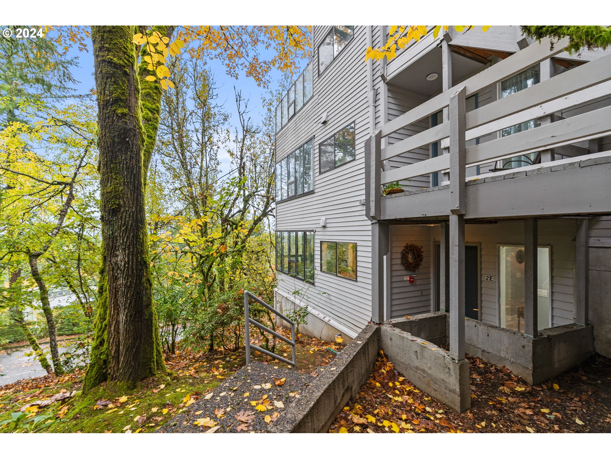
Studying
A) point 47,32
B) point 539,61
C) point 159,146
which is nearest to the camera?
point 539,61

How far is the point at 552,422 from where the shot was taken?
2.51 m

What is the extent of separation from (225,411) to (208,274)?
163 inches

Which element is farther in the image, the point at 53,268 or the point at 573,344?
the point at 53,268

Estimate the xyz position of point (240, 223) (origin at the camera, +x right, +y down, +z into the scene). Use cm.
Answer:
(-189, -17, 734)

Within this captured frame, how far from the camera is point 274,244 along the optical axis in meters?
14.0

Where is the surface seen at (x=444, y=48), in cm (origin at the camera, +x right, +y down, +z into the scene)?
(219, -283, 395)

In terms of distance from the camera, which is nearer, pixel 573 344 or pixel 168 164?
pixel 573 344

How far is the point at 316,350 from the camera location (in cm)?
614

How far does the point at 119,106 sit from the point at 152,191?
9054mm

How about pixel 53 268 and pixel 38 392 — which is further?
pixel 53 268

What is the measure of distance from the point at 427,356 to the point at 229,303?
11.3 ft

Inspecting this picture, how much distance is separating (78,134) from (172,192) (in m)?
5.15

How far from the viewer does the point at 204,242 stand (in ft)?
21.4

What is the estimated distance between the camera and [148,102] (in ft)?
17.8

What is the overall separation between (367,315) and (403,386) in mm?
2426

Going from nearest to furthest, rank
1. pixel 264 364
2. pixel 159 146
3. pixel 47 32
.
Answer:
pixel 264 364
pixel 47 32
pixel 159 146

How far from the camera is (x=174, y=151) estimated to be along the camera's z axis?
11.9 metres

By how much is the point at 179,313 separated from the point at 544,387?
6.07m

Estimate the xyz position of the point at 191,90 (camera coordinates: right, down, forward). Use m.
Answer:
(-5.43, -6.63, 11.98)

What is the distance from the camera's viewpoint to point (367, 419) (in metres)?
2.42

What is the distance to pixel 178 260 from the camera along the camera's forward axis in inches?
245

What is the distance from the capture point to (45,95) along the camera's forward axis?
643 cm
